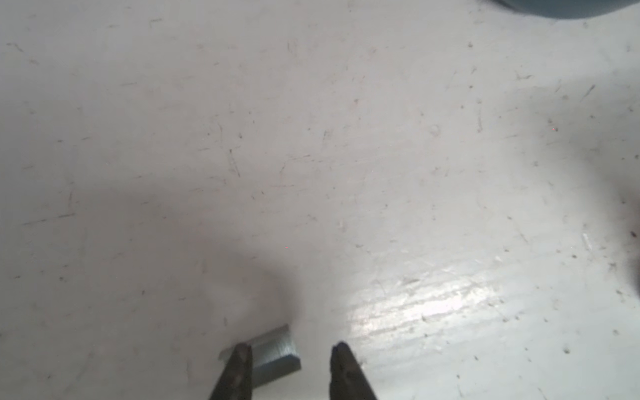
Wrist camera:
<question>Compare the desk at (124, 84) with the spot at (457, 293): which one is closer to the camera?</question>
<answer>the desk at (124, 84)</answer>
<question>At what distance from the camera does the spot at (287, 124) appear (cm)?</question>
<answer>Roughly 11.1 centimeters.</answer>
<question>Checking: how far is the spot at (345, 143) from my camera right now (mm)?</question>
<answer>Roughly 114 millimeters from the viewpoint.</answer>
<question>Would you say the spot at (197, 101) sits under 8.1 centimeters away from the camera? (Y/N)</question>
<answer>N</answer>
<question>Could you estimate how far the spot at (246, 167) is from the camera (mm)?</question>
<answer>Roughly 111 millimeters from the viewpoint.</answer>
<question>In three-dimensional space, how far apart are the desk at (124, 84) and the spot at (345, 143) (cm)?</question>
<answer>Best guess: 7.6 centimeters.</answer>
